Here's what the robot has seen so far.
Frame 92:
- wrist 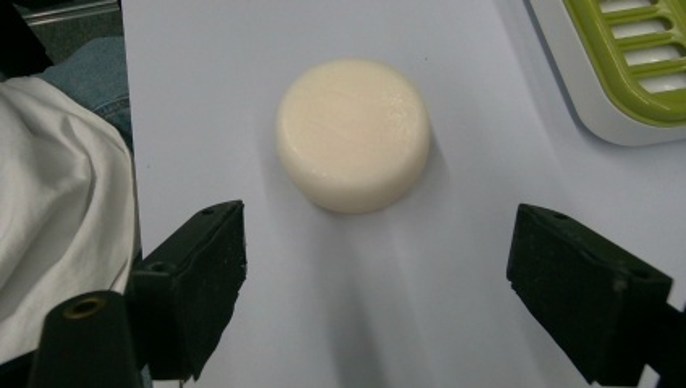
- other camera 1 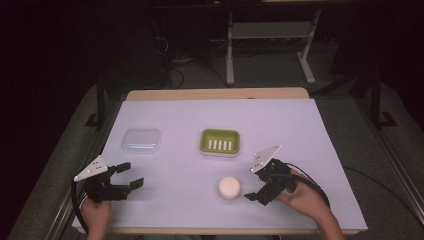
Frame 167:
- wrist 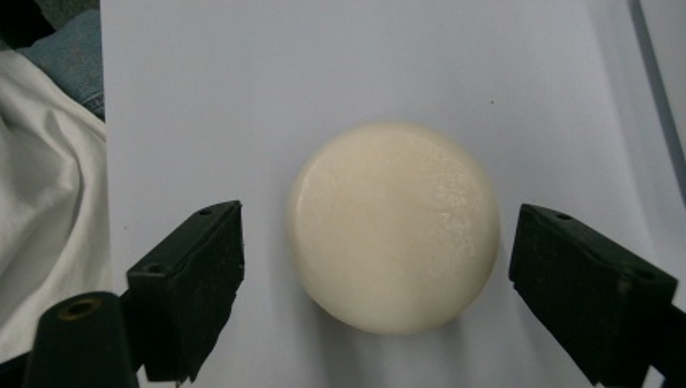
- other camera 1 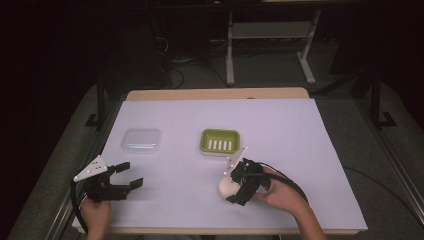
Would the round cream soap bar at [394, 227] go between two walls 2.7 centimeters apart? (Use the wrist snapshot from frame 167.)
No
